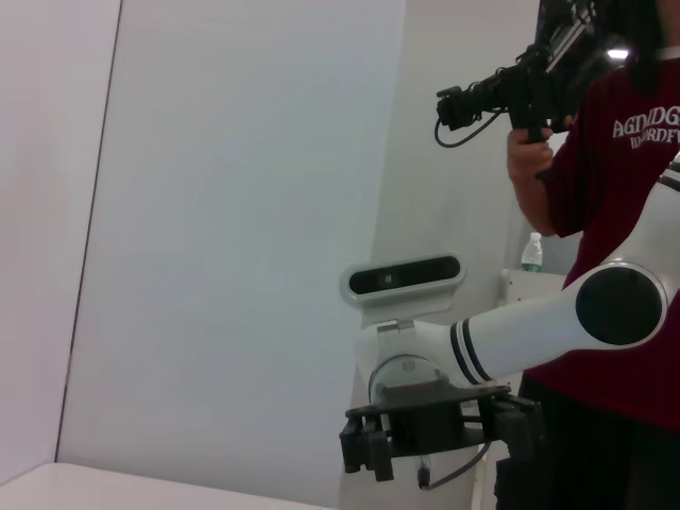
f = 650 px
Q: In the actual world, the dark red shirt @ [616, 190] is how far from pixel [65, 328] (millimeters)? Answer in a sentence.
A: In the real scene, the dark red shirt @ [616, 190] and pixel [65, 328] are separated by 851 mm, point to point.
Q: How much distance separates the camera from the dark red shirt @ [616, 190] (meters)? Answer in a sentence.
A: The estimated depth of the dark red shirt @ [616, 190] from the camera is 1.043 m.
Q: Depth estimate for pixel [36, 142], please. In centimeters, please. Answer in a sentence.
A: The camera is separated from pixel [36, 142] by 73.3 cm.
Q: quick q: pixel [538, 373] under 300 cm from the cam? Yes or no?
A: Yes
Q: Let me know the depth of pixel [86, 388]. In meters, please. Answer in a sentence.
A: The distance from the camera to pixel [86, 388] is 0.889 m.
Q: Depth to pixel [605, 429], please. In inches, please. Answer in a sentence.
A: Pixel [605, 429] appears at a camera distance of 42.0 in.
